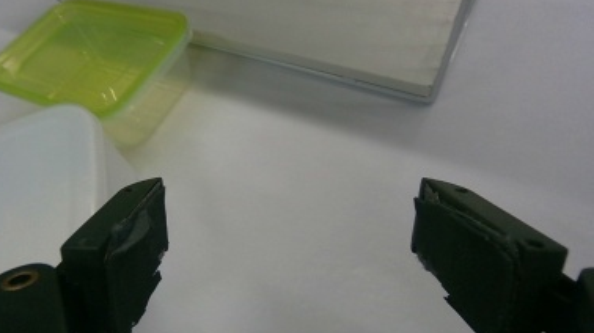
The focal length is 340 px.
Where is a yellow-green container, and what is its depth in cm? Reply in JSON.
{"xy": [98, 57], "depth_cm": 29.5}
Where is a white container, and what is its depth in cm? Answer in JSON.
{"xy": [24, 179], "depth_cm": 17.6}
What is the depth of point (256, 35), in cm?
28.1
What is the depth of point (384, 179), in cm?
21.0
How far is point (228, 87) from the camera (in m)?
0.275
